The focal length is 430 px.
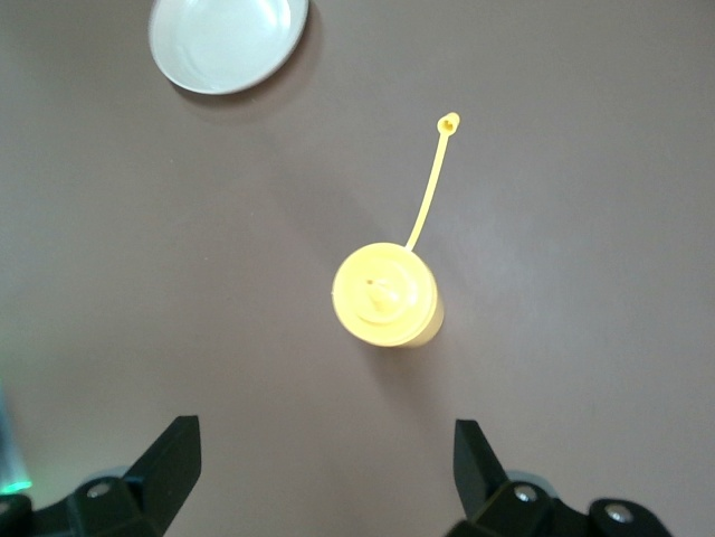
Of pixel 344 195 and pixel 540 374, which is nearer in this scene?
pixel 540 374

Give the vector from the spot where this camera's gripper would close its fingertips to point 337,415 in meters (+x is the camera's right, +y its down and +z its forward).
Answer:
(-0.011, 0.080, 0.253)

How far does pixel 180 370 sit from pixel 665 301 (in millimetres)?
473

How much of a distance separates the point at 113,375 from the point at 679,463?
0.55 metres

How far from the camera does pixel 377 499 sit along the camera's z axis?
39.6 cm

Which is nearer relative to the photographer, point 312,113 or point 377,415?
point 377,415

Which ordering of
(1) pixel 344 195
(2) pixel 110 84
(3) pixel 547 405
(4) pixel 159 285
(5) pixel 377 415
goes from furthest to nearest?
(2) pixel 110 84
(4) pixel 159 285
(1) pixel 344 195
(5) pixel 377 415
(3) pixel 547 405

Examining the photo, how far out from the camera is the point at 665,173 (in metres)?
0.39

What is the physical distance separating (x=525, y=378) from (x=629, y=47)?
333 mm

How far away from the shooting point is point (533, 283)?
1.300ft

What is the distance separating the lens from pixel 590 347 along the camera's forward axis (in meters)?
0.38

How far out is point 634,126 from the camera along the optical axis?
400mm

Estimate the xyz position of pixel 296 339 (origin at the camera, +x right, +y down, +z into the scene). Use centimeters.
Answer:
(-6.4, 7.0, 43.9)

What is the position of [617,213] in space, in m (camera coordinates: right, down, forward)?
(0.234, -0.052, 0.390)

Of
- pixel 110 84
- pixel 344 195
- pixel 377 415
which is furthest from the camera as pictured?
pixel 110 84

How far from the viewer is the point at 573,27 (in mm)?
429

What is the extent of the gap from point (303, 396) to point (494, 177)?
0.936 ft

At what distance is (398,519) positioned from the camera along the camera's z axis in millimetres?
389

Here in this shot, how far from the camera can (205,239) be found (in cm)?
48.2

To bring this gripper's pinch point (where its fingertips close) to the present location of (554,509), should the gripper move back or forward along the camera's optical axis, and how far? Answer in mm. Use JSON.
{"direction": "back", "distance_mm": 64}

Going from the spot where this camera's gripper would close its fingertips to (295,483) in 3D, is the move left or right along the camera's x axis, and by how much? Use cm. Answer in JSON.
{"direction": "left", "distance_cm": 5.2}

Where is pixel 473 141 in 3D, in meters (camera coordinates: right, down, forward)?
(0.113, -0.129, 0.431)

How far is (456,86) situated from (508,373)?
29.0 centimetres

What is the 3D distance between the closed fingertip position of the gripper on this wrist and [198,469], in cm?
4.8

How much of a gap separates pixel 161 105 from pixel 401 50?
0.976ft

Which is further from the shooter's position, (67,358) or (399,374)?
(67,358)

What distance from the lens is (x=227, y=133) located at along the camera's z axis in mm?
498
